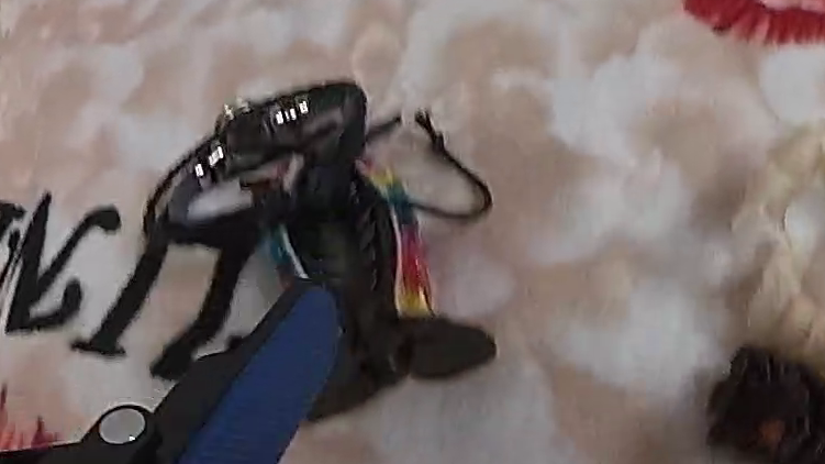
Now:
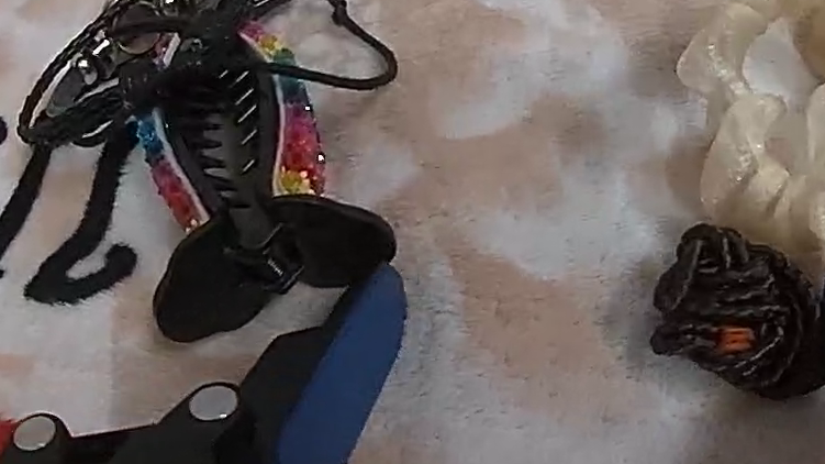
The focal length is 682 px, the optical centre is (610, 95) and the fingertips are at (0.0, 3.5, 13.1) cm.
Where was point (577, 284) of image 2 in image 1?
[644, 386]
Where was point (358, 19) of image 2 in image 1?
[454, 151]
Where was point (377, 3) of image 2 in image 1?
[470, 138]
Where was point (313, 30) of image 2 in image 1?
[413, 157]
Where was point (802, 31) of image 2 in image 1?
out of view
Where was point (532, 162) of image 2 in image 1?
[606, 285]
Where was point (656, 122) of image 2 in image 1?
[710, 257]
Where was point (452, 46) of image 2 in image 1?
[536, 182]
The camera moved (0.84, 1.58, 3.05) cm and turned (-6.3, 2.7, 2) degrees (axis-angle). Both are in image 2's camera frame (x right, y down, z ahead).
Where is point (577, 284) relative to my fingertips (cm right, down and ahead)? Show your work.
Same point in image 1: (644, 386)
Lens distortion: large, but it has little effect on this depth
Without the rotation = (644, 386) rotated by (6.3, -2.7, -2) degrees = (620, 300)
Parallax in x = 620 - 577 = 43 px
Pixels from centre = 620 - 610 = 10 px
Depth = (focal length × move right - pixels from centre × move ahead) / parallax = (682 × 0.84 - 10 × 3.05) / 43 = (572.88 - 30.5) / 43 = 542.38 / 43 = 12.6 cm
Right of the camera = (x - centre x) × depth / focal length = (577 - 610) × 12.6 / 682 = -0.6 cm
Down from the camera = (y - centre y) × depth / focal length = (284 - 95) × 12.6 / 682 = 3.5 cm
From the fingertips = (right, down, depth) - fingertips = (-0.6, 3.5, 12.6) - (0.0, 3.5, 13.1) = (-0.6, 0.0, -0.5) cm
Would the fingertips close on that exact spot? yes
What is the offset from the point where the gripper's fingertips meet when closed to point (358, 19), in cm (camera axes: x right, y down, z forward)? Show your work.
Same point in image 1: (454, 151)
Lens distortion: too large to triangulate
Depth ≈ 15.9 cm
Right of the camera ≈ -6.2 cm
Down from the camera ≈ -1.9 cm
From the fingertips = (right, down, depth) - fingertips = (-6.2, -1.9, 15.9) - (0.0, 3.5, 13.1) = (-6.2, -5.4, 2.8) cm
Would the fingertips close on that exact spot? no
